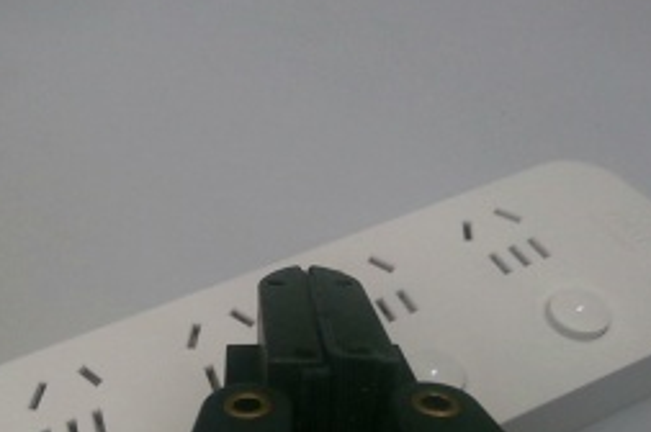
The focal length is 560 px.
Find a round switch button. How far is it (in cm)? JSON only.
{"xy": [580, 317], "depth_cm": 14.0}
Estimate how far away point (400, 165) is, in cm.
23.1
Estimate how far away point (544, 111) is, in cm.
24.4
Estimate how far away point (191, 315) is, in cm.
15.5
